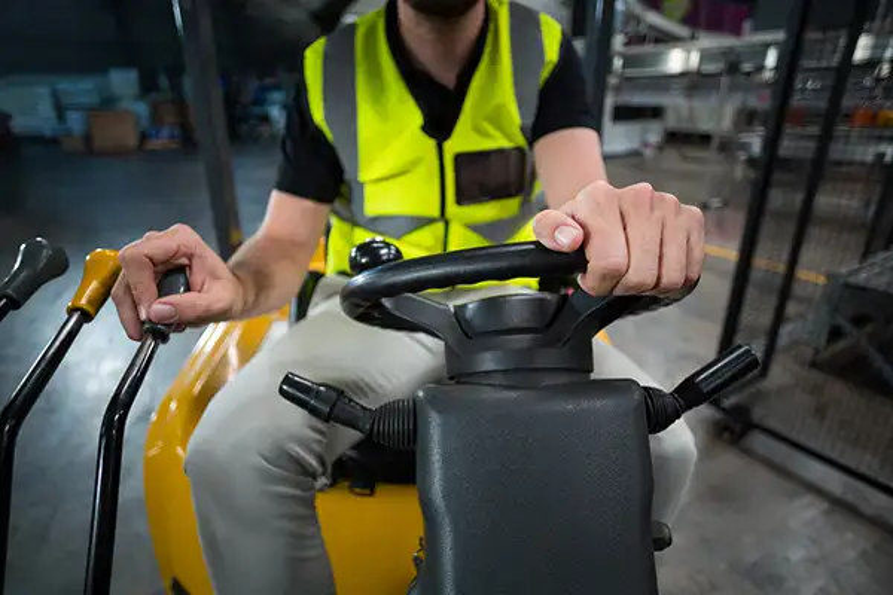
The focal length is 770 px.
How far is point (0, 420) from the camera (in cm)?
63.5
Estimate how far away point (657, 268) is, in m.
0.652
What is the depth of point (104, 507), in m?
0.621
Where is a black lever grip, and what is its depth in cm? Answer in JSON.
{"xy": [698, 387], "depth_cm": 68.0}
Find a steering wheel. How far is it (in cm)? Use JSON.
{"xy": [487, 317], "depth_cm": 68.6}
